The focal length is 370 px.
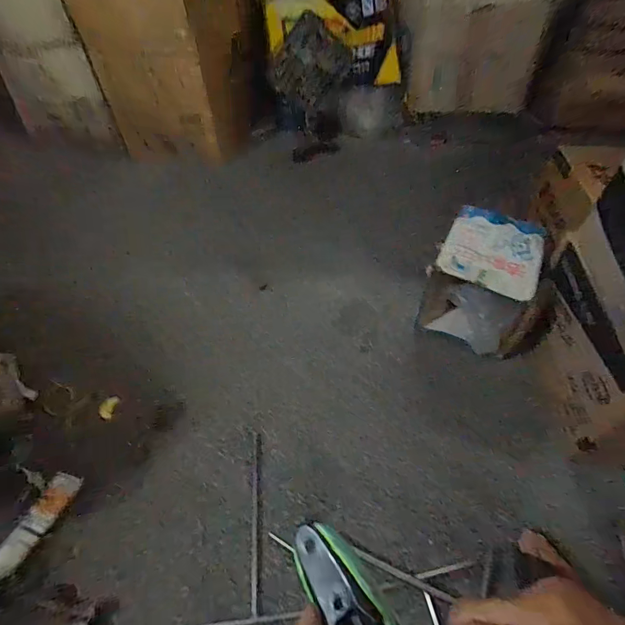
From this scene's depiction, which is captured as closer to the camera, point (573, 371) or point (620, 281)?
point (620, 281)

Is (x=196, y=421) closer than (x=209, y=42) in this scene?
Yes

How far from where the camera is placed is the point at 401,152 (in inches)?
63.26

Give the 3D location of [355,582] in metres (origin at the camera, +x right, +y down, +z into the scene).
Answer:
(0.028, 0.175, 0.241)

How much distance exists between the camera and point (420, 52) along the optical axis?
4.572 ft

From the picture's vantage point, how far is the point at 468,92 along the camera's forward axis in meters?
1.391

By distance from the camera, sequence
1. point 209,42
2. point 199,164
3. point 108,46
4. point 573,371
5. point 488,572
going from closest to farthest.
point 488,572
point 573,371
point 108,46
point 209,42
point 199,164

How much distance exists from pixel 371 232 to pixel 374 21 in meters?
0.789

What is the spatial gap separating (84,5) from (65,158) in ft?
1.551

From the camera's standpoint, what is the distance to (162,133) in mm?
1443

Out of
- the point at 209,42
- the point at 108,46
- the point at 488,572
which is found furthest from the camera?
the point at 209,42

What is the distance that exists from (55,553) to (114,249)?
1121 millimetres

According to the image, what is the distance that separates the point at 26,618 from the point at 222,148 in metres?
1.559

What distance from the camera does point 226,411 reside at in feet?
2.549

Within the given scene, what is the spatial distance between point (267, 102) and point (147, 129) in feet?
1.571

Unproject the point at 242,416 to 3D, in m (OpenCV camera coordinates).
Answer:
(-0.145, 0.217, 0.770)

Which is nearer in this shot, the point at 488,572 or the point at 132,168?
the point at 488,572

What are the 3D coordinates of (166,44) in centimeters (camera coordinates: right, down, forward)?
(-50.8, -92.9, 128.7)

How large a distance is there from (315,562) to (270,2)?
1.613 m

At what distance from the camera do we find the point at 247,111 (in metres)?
1.524

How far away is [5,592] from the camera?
57.2 cm

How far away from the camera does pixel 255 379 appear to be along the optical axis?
0.815 meters

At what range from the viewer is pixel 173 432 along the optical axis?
0.748 metres
